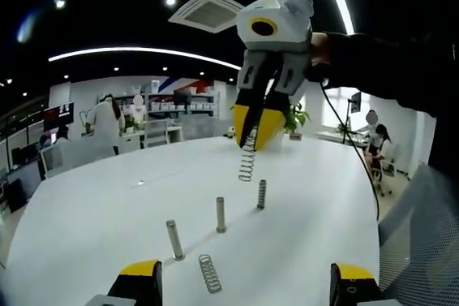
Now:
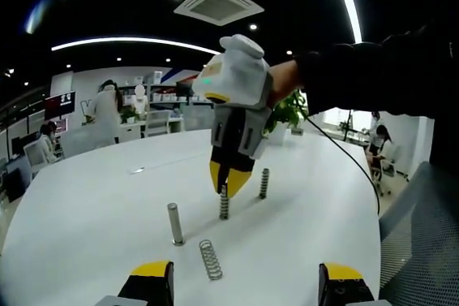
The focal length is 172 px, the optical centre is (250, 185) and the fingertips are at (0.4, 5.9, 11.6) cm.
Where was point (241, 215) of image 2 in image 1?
[239, 227]
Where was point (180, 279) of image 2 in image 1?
[180, 293]
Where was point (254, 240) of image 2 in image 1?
[252, 252]
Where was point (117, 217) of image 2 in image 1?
[119, 233]
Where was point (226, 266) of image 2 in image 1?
[225, 279]
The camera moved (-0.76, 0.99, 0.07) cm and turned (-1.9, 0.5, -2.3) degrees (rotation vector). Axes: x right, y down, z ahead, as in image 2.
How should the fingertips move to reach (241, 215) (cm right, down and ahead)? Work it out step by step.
Same point in image 1: (239, 227)
Lens distortion: small
Corrected for the turn = (239, 227) rotated by (1.9, -0.5, 2.3) degrees = (236, 221)
Parallax in y = 221 - 215 = 6 px, too small to triangulate
Estimated depth ≈ 28.0 cm
Right of the camera = (x - centre x) × depth / focal length = (241 - 250) × 28.0 / 172 = -1.5 cm
Down from the camera = (y - centre y) × depth / focal length = (215 - 185) × 28.0 / 172 = 4.9 cm
From the fingertips = (right, down, depth) - fingertips = (-1.5, 4.9, 28.0) - (0.4, 5.9, 11.6) = (-1.9, -1.0, 16.4) cm
Between the fingers? no
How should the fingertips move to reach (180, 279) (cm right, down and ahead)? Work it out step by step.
Same point in image 1: (180, 293)
Lens distortion: too large to triangulate
Estimated depth ≈ 15.3 cm
Right of the camera ≈ -7.5 cm
Down from the camera ≈ 10.1 cm
From the fingertips = (right, down, depth) - fingertips = (-7.5, 10.1, 15.3) - (0.4, 5.9, 11.6) = (-7.9, 4.2, 3.7) cm
Between the fingers? no
